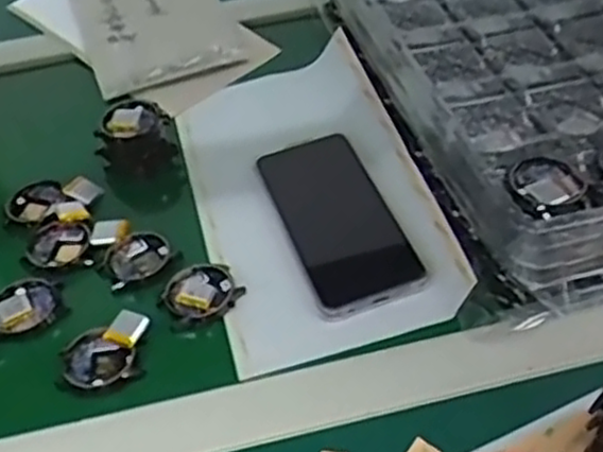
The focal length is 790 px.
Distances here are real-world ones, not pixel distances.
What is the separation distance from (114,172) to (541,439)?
14.74 inches

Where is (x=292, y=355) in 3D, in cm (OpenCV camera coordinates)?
(-0.5, 8.0, 48.5)

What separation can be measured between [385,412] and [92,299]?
8.44 inches

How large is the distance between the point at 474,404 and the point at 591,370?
7.2 centimetres

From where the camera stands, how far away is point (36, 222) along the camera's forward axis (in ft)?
1.932

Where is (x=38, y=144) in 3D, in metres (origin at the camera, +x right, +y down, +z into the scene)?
(-0.263, -0.081, 0.804)

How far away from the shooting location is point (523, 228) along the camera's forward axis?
1.461ft

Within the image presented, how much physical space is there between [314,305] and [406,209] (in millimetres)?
96

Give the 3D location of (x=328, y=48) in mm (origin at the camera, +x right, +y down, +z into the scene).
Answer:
(23, -154, 680)

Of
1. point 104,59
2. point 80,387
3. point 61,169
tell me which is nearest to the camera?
point 80,387

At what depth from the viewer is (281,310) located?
1.661 ft

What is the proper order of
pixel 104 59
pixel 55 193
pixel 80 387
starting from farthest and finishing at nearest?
pixel 104 59 → pixel 55 193 → pixel 80 387

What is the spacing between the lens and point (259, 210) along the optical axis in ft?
1.850

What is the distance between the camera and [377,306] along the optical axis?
495 millimetres

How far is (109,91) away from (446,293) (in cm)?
36.8

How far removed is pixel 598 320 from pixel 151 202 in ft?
1.167

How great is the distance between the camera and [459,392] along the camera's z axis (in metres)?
0.449

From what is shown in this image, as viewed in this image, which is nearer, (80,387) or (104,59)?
(80,387)

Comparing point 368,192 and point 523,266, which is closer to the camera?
point 523,266

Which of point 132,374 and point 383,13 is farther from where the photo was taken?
point 383,13

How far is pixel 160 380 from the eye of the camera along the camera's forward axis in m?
0.489

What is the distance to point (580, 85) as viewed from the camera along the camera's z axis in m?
0.555

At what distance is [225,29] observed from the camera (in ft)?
2.407
